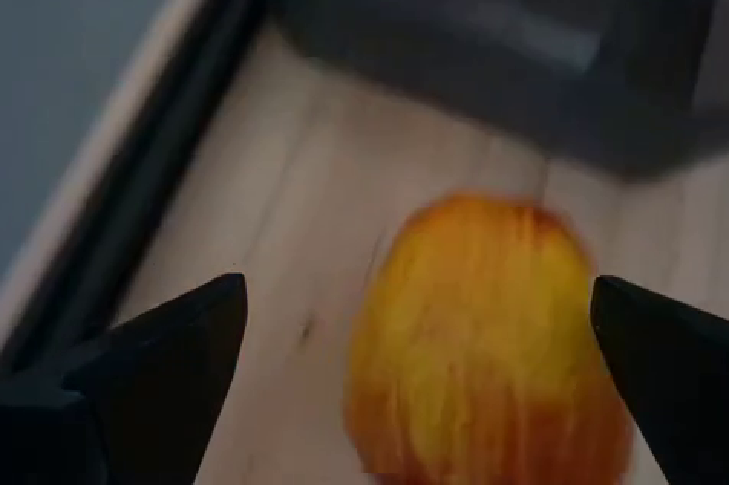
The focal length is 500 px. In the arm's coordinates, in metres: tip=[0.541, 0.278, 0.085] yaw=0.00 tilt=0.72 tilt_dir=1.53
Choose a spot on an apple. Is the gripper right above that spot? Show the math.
Apple: at (480, 340)
Going straight down, the gripper lands at: (427, 302)
Offset right in the image ≈ 0.011 m
Offset up in the image ≈ -0.008 m
Image right, in the arm's axes = (cos(yaw), sin(yaw)) = (cos(0.00), sin(0.00)) = (1.000, 0.000)
Image up, in the arm's axes = (-sin(yaw), cos(yaw)) = (0.000, 1.000)
Move = offset right × image right + offset up × image up = 0.011 × (1.000, 0.000) + (-0.008) × (0.000, 1.000) = (0.011, -0.008) m
Target = tip + move = (0.541, 0.278) + (0.011, -0.008) = (0.552, 0.270) m
Length of the move = √(0.011² + (-0.008)²) = 0.014 m
Lined up (within 0.02 m)? 0.014 < 0.02, so yes
